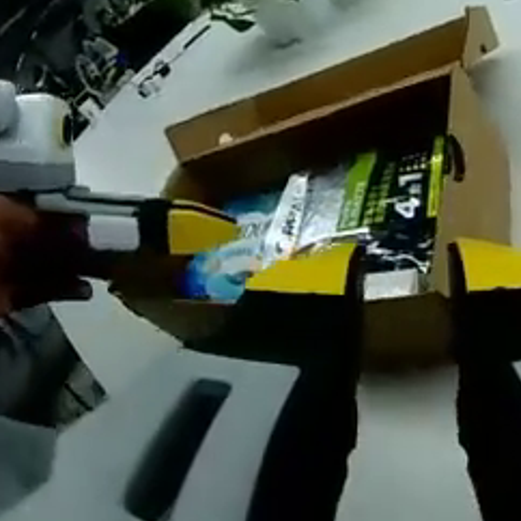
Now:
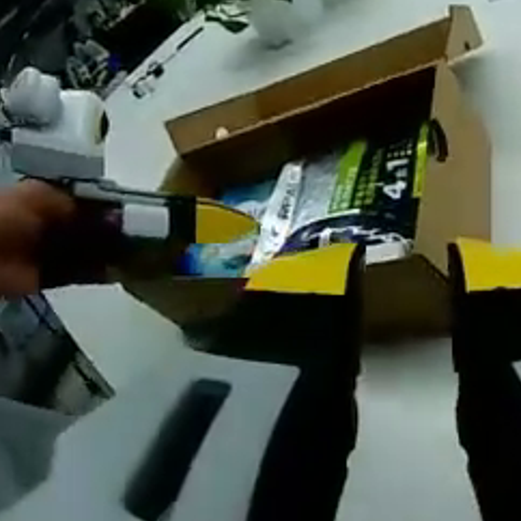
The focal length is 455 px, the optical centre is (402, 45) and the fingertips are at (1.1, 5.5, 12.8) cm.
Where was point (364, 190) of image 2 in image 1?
[374, 207]
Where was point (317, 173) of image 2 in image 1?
[324, 186]
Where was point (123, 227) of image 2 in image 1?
[90, 240]
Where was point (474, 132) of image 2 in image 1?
[491, 141]
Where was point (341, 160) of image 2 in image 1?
[348, 173]
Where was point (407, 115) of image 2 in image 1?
[420, 126]
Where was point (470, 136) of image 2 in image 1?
[487, 146]
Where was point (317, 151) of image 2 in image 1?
[323, 163]
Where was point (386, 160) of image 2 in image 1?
[398, 174]
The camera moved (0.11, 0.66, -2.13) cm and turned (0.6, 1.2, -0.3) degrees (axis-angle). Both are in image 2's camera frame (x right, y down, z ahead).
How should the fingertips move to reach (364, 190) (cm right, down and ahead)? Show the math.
Same point in image 1: (374, 207)
Lens distortion: small
Without the rotation = (374, 207) rotated by (-0.6, -1.2, 0.3) degrees = (363, 212)
Shift in y = 212 - 190 = 22 px
Pixels from centre = 212 - 45 = 167 px
Depth = (focal length × move down - pixels from centre × move ahead) / shift = (455 × 0.66 - 167 × (-2.13)) / 22 = (300.3 - (-355.71)) / 22 = 656.01 / 22 = 29.8 cm
Right of the camera ≈ -2.6 cm
Down from the camera ≈ 9.9 cm
Offset = (right, down, depth) - fingertips = (-2.6, 9.9, 29.8) - (1.1, 5.5, 12.8) = (-3.7, 4.4, 17.0) cm
Would the fingertips close on that exact spot? no
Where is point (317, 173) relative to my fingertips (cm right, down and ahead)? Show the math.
Same point in image 1: (324, 186)
Lens distortion: small
Without the rotation = (324, 186) rotated by (-0.6, -1.2, 0.3) degrees = (313, 191)
Shift in y = 191 - 173 = 18 px
Pixels from centre = 191 - 45 = 146 px
Depth = (focal length × move down - pixels from centre × move ahead) / shift = (455 × 0.66 - 146 × (-2.13)) / 18 = (300.3 - (-310.98)) / 18 = 611.28 / 18 = 34.0 cm
Right of the camera ≈ -6.6 cm
Down from the camera ≈ 9.9 cm
Offset = (right, down, depth) - fingertips = (-6.6, 9.9, 34.0) - (1.1, 5.5, 12.8) = (-7.7, 4.4, 21.2) cm
Would the fingertips close on that exact spot? no
